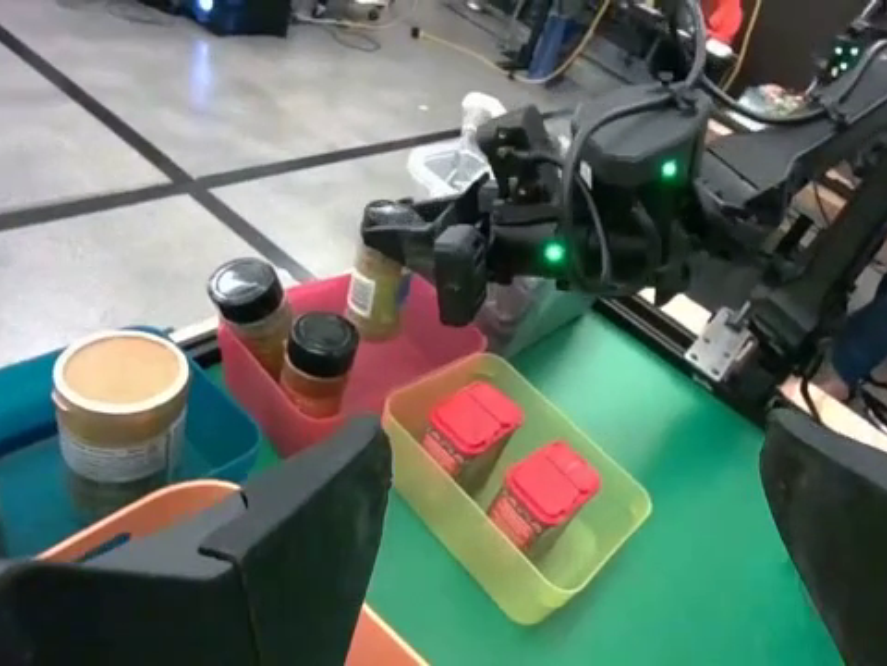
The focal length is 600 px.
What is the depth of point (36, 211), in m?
1.66
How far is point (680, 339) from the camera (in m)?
0.76
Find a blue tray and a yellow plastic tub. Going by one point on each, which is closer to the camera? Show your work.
Blue tray: at (2, 396), depth ≈ 34.3 cm
Yellow plastic tub: at (527, 589), depth ≈ 38.8 cm
Compare the depths: 34.3 < 38.8
Closer to the camera: blue tray
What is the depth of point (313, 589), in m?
0.07
